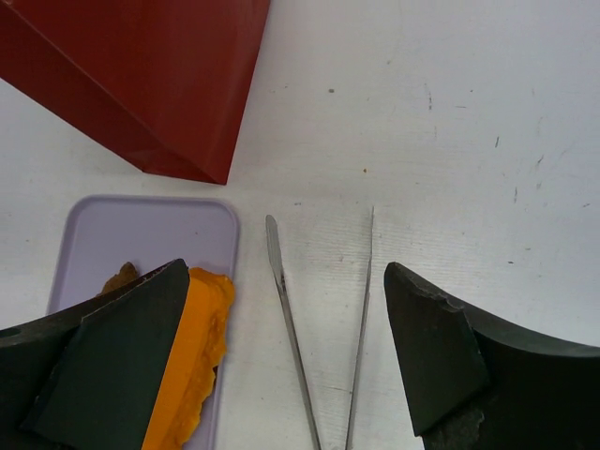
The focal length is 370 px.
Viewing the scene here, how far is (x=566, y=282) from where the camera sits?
13.53 inches

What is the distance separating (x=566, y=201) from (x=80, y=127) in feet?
1.523

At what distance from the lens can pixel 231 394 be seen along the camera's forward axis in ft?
1.246

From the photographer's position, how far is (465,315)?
9.1 cm

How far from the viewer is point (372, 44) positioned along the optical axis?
43.1 cm

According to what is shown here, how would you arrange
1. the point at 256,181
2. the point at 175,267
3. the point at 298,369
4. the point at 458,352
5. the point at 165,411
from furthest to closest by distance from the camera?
the point at 256,181 → the point at 298,369 → the point at 165,411 → the point at 175,267 → the point at 458,352

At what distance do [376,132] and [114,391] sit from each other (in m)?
0.373

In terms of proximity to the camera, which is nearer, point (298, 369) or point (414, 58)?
point (298, 369)

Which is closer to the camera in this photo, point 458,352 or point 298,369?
point 458,352

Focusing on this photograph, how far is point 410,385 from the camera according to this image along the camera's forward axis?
118mm

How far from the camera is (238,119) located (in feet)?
1.423

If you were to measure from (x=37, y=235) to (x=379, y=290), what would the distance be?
0.427 meters

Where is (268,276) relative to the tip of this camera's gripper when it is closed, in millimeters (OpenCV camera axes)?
(-28, 33, 249)

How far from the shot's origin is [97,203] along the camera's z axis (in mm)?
451

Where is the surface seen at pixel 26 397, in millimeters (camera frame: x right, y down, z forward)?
(-48, 29, 64)

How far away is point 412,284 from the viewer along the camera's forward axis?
0.385ft

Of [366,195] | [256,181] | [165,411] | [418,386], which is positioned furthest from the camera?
[256,181]

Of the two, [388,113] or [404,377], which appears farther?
[388,113]

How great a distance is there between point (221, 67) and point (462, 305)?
348 mm

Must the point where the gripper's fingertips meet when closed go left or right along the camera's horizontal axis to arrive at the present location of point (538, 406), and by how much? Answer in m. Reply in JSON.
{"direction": "right", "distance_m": 0.044}

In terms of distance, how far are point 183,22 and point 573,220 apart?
396mm

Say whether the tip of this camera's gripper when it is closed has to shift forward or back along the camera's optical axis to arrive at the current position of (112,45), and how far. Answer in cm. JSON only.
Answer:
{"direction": "forward", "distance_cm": 8.1}

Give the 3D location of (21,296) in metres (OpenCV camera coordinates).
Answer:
(-0.344, 0.082, 0.448)

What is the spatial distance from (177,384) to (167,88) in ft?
0.860

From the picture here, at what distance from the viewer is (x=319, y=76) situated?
0.436m

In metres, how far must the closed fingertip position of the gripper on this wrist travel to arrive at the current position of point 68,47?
0.182

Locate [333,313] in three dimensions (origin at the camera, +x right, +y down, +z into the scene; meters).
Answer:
(0.034, 0.085, 0.378)
